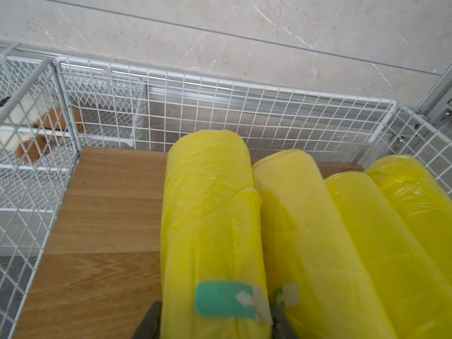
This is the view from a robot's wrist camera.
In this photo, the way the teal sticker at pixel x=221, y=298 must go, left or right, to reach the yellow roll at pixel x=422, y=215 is right.
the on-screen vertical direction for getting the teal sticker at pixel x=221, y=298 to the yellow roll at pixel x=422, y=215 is up
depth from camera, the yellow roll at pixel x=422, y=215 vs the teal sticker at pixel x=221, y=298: farther
